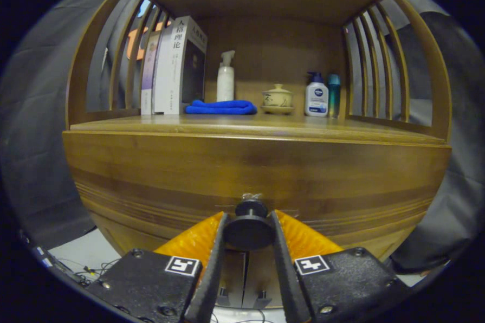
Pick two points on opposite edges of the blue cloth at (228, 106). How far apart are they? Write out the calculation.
Real size ≈ 14.1 cm
Edge pixels: (187, 106), (256, 107)
Size in pixels = √((256 - 187)² + (107 - 106)²) = 69 px
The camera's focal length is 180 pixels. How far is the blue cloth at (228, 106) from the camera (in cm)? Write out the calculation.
Depth = focal length · real size / size in pixels = 180 · 14.1 / 69 = 36.8 cm
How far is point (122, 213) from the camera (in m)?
0.156
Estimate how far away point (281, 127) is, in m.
0.137
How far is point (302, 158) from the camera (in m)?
0.129
